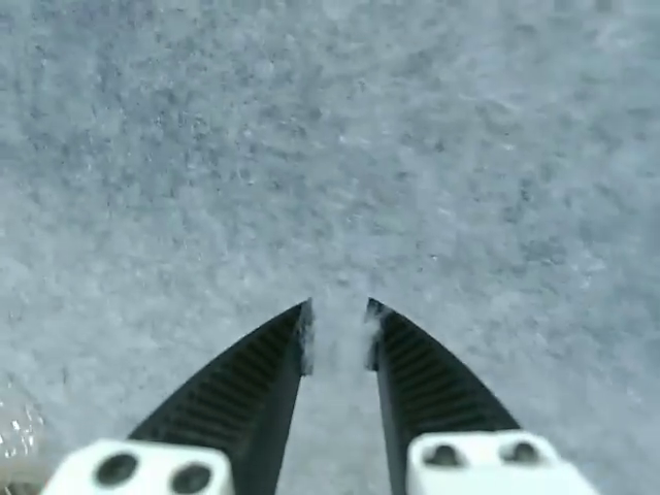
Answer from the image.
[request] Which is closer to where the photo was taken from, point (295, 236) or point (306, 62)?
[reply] Point (306, 62).
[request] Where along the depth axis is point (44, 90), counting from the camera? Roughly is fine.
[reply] 0.17 metres.
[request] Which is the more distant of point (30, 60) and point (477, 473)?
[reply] Point (30, 60).
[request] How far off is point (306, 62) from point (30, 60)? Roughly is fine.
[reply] 0.10 metres.
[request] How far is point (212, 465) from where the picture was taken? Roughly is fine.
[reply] 0.07 metres.
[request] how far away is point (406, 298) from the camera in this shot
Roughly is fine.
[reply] 0.16 metres.
